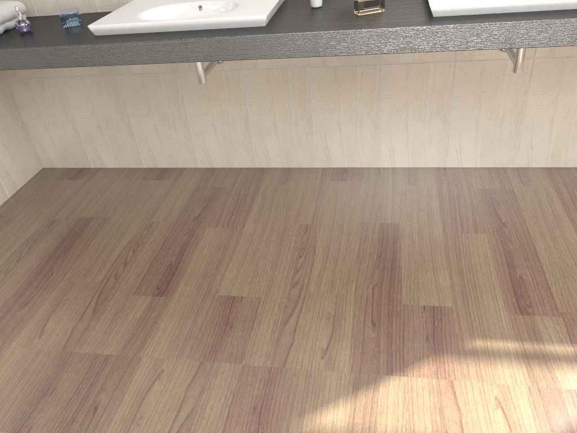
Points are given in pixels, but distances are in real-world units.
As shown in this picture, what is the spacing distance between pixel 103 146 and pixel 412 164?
156 centimetres

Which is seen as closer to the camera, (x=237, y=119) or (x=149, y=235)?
(x=149, y=235)

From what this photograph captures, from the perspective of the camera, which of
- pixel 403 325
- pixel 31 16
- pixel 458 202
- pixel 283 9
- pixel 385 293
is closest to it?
pixel 403 325

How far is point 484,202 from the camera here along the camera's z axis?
2.09 m

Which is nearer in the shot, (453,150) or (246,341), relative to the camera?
(246,341)

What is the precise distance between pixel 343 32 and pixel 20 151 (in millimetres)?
1858

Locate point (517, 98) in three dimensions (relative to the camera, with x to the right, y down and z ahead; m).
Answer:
(0.97, -0.50, 2.11)

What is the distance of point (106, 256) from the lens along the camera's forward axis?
203cm

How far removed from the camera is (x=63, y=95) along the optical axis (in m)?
2.46

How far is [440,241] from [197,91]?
1283 mm

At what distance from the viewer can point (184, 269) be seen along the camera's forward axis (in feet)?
6.28

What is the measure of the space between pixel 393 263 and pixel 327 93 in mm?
850

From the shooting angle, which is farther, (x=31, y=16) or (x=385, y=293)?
(x=31, y=16)

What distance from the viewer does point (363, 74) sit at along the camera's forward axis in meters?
2.15

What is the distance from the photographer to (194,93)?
234 cm

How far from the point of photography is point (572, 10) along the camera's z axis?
4.99 ft

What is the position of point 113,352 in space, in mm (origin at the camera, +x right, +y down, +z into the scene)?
(-562, 435, 1604)

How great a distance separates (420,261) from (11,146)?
6.76ft

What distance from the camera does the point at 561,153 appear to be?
2213mm

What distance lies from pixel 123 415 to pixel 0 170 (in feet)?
5.26

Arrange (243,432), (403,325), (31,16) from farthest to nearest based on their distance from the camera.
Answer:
(31,16) > (403,325) > (243,432)

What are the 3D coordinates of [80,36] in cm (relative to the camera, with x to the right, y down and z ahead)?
(-77, -66, 184)

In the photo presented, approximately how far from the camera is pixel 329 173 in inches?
94.4
